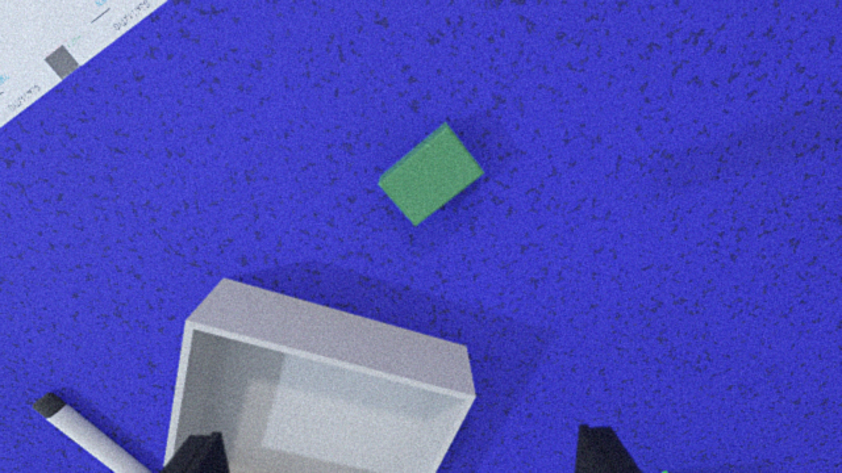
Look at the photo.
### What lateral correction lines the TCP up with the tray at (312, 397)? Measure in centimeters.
left: 6 centimeters

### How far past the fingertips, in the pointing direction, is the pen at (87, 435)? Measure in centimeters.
11 centimeters

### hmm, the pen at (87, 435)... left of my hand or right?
left

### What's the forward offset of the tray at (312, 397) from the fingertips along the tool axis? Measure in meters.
0.12 meters

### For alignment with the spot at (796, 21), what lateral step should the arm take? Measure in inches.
right: 6 inches

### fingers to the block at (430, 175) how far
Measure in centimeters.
11 centimeters

